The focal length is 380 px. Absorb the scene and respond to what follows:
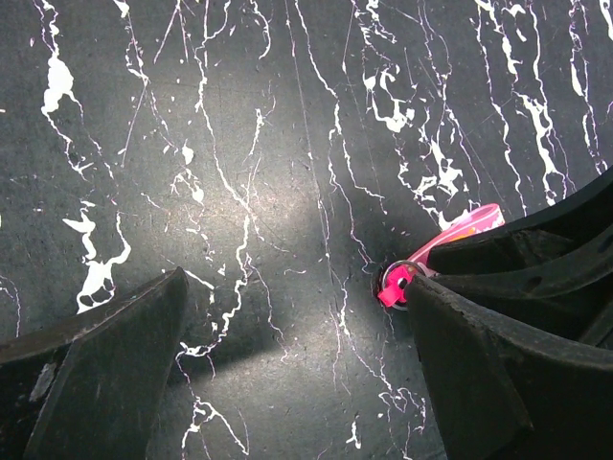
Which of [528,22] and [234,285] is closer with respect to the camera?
[234,285]

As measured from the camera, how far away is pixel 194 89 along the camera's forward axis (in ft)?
0.665

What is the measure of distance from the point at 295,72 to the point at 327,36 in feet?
0.111

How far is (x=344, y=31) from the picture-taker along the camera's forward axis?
0.236 metres

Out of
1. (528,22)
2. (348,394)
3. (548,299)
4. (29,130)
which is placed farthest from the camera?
(528,22)

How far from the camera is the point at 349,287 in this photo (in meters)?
0.223

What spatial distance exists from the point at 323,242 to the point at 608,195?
0.133 metres

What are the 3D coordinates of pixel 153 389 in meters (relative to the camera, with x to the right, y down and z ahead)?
(-0.045, 0.049, 0.116)

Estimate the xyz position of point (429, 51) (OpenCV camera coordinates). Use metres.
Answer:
(0.090, -0.125, 0.257)

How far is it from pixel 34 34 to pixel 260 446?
0.773ft

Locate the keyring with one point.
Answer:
(397, 285)

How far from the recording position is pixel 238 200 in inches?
8.09

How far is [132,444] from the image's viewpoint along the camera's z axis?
102 mm

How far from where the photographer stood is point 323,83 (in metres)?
0.228

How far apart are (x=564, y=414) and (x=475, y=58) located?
0.275m

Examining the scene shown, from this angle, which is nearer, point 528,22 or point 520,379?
point 520,379

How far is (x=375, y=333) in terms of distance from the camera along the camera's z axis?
226 mm

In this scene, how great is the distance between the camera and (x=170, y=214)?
19.3 cm
